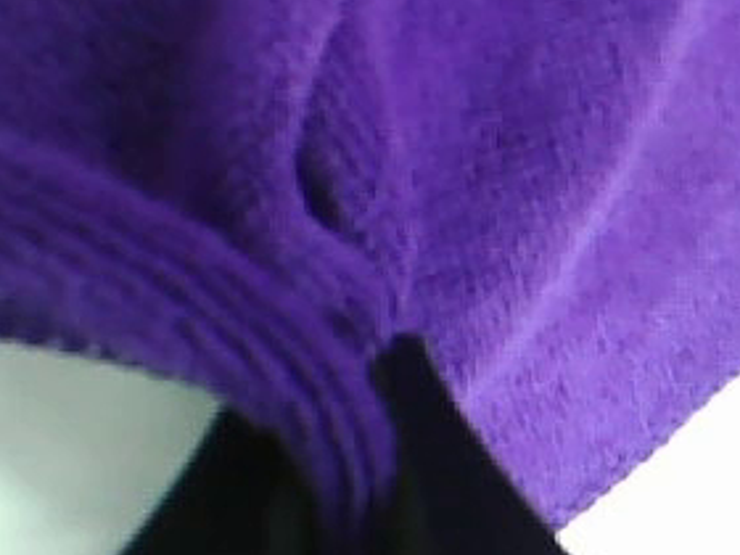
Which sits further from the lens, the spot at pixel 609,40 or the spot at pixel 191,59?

the spot at pixel 609,40

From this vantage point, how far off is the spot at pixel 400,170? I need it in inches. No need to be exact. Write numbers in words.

five inches

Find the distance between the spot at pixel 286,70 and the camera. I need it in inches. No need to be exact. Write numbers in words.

four inches

